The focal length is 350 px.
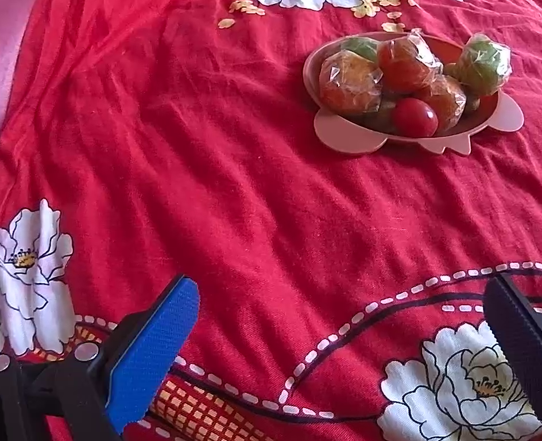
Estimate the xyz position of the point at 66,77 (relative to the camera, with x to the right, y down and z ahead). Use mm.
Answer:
(-198, -123, 273)

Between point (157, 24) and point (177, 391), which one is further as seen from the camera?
point (157, 24)

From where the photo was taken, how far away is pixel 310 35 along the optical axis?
0.282 metres

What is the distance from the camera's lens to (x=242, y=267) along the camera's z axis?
0.566ft

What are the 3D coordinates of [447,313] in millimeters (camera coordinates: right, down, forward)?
(86, 49, 157)

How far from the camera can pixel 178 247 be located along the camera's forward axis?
0.577 ft

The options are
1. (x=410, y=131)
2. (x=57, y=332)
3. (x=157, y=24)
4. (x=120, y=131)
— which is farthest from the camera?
(x=157, y=24)

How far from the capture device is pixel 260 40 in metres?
0.271

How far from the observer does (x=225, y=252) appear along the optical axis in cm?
17.6

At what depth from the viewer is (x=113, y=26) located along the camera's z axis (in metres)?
0.295

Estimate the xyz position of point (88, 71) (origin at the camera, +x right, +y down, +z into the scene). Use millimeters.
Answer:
(-175, -128, 275)

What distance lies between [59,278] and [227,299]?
99 millimetres

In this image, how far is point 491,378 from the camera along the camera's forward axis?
0.445ft

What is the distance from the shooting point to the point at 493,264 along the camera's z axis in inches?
6.59

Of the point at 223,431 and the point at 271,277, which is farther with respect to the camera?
the point at 271,277

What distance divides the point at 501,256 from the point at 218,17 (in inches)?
12.49

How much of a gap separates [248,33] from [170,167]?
15.2 cm

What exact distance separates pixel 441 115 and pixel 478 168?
0.141ft

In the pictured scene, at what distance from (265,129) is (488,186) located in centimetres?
14.9

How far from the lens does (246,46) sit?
26.8cm

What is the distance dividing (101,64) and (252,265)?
24.8 centimetres

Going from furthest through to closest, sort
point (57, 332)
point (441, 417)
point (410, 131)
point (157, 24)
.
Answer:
point (157, 24) → point (410, 131) → point (57, 332) → point (441, 417)

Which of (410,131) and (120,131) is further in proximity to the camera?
(120,131)
